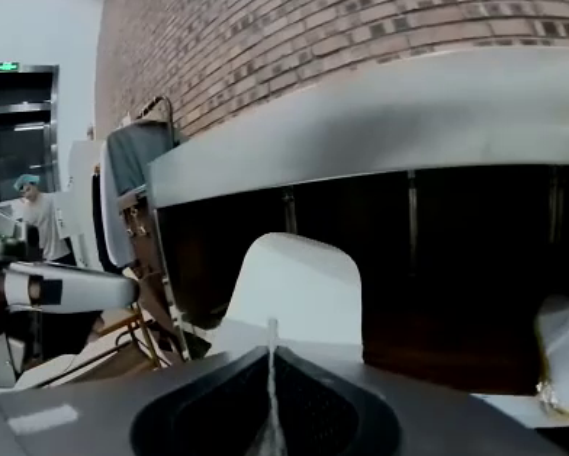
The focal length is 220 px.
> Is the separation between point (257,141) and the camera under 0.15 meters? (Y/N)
N
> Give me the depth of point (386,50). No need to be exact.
52 centimeters
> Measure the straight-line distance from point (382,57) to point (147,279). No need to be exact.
85 centimeters
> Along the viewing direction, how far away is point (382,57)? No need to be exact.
53 centimeters
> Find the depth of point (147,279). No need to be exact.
40 centimeters
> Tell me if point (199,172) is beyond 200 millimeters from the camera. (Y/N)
Y
